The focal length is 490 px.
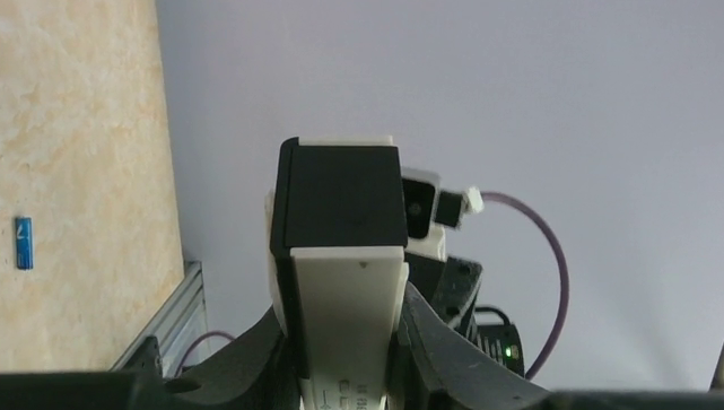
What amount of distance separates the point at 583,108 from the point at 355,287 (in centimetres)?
76.6

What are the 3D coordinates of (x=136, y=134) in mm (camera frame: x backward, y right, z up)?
(-603, -281, 87)

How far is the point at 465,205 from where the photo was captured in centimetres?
32.5

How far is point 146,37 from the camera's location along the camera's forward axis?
63.0 cm

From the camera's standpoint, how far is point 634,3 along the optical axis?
0.712 m

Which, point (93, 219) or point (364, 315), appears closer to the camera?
point (364, 315)

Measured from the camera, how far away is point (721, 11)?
71.4 centimetres

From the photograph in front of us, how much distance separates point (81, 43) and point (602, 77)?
689mm

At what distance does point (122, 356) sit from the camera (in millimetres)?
564

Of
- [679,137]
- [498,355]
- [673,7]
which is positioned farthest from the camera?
[679,137]

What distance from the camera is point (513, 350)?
0.339 meters

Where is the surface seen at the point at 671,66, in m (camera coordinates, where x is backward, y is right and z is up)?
(-0.736, 0.458, 0.205)

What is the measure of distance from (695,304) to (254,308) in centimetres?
77.3

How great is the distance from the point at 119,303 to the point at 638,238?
0.790 m

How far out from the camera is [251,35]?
0.729 m

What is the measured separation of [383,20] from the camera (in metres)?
0.724

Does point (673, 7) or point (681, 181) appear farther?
point (681, 181)

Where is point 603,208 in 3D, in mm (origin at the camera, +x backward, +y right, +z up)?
(-800, 393, -6)

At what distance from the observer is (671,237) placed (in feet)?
2.666

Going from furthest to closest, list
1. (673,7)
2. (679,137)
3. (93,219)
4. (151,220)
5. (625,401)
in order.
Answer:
(679,137) > (673,7) > (151,220) > (93,219) > (625,401)

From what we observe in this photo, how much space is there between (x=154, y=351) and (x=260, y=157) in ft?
1.080

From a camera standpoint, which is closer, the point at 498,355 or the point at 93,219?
the point at 498,355

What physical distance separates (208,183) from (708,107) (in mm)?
787
